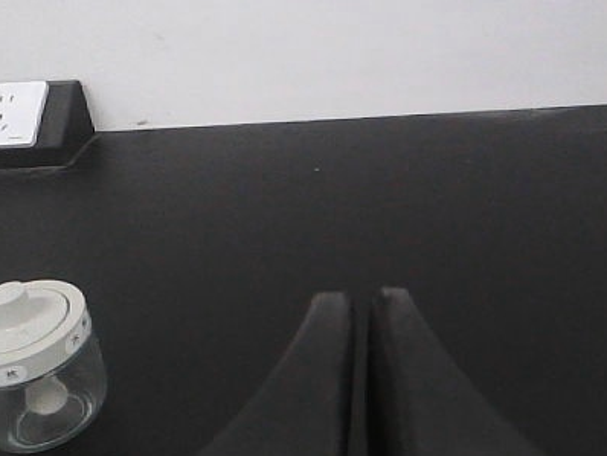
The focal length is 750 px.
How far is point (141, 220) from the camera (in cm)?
71.9
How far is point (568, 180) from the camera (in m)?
0.733
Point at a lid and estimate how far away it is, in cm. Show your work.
Position in the image: (26, 328)
Edges: (1, 284), (33, 379)
Apparent size = √((33 − 1)² + (379 − 284)²) = 100 px
True size ≈ 6.3 cm
Distance from the camera = focal length × true size / apparent size = 750 × 6.3 / 100 = 47.2 cm
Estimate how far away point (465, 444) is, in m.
0.076
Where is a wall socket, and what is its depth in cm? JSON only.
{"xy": [2, 118], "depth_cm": 85.1}
